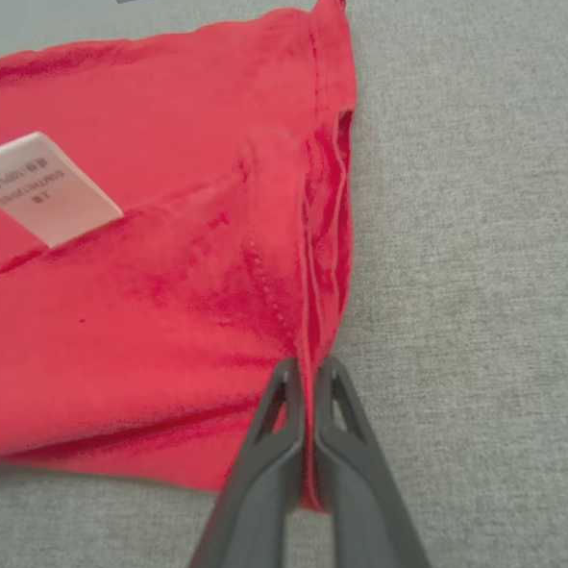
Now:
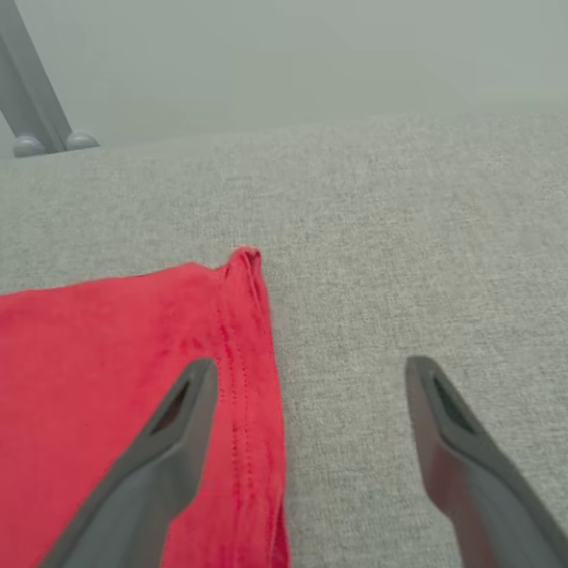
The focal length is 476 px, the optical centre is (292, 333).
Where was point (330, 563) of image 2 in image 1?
[399, 173]
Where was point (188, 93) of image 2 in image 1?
out of view
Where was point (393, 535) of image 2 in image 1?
[453, 159]
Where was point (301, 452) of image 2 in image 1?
[381, 117]
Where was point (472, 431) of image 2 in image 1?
on the gripper
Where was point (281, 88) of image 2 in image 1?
out of view
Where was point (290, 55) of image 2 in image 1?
out of view
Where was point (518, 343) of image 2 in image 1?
out of view
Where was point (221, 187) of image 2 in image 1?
out of view
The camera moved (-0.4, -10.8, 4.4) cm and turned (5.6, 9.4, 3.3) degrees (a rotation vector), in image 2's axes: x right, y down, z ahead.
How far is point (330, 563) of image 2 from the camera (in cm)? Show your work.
In image 1: (399, 173)
Lens distortion: small
Without the rotation = (399, 173) rotated by (-5.6, -9.4, -3.3) degrees = (310, 223)
Disparity in y = 223 - 563 = -340 px
Pixels from centre = 223 - 333 = -110 px
Depth = (focal length * move down - pixels from centre * move ahead) / disparity = (476 * (-10.8) - (-110) * 4.4) / (-340) = (-5140.8 - (-484)) / (-340) = -4656.8 / (-340) = 13.7 cm
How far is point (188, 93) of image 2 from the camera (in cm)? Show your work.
In image 1: out of view, so can't triangulate
Estimated depth ~ 55.7 cm
